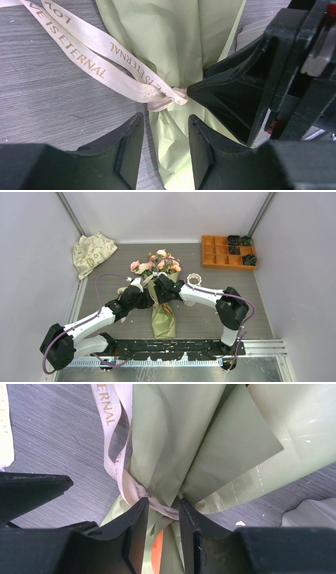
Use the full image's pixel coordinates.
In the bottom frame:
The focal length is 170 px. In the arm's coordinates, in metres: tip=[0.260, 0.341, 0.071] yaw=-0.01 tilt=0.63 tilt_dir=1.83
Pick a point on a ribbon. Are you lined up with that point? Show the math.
Ribbon: at (110, 431)
Where the gripper would land if lowered vertically: (162, 502)
Offset right in the image: about -0.065 m
Offset up in the image: about 0.059 m
Image right, in the arm's axes = (cos(yaw), sin(yaw)) = (cos(-0.01), sin(-0.01)) = (1.000, -0.010)
Image up, in the arm's axes = (-sin(yaw), cos(yaw)) = (0.010, 1.000)
Move = offset right * image right + offset up * image up = -0.065 * (1.000, -0.010) + 0.059 * (0.010, 1.000) = (-0.064, 0.060) m
Goal = tip + move = (0.260, 0.341) + (-0.064, 0.060) = (0.196, 0.401) m
Length of the move = sqrt((-0.064)^2 + 0.060^2) = 0.088 m
Lined up (within 0.02 m)? 0.088 >= 0.02, so no
